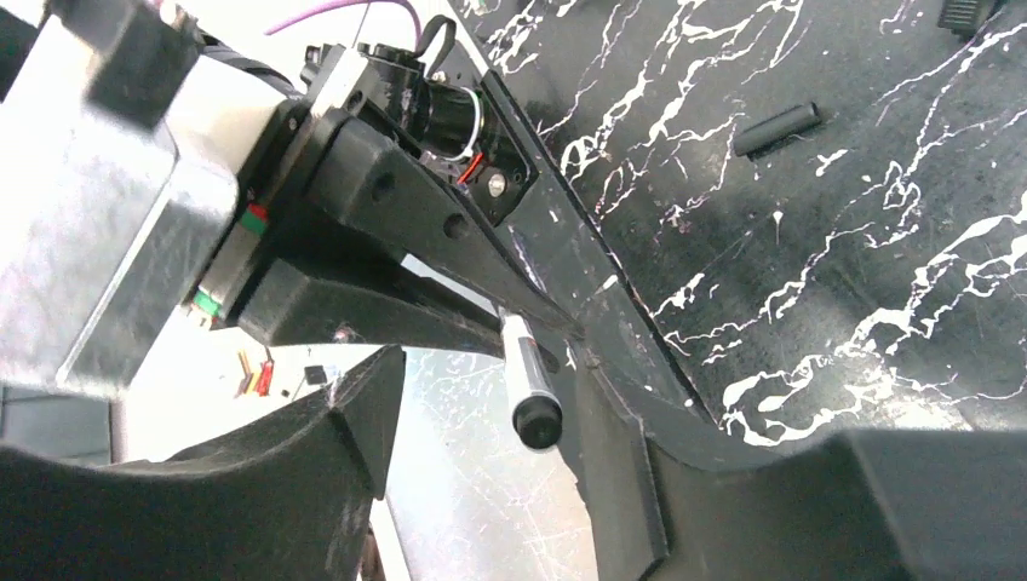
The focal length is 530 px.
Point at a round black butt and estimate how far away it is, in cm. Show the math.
Location: (537, 414)
Edges: (537, 396), (537, 449)
Apparent size = 449 − 396 = 53 px
Physical size ≈ 1.0 cm
Distance from the camera = focal length × physical size ÷ apparent size = 530 × 1.0 ÷ 53 = 10.0 cm
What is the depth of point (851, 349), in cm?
24.9
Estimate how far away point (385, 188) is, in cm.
13.4
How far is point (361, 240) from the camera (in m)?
0.157
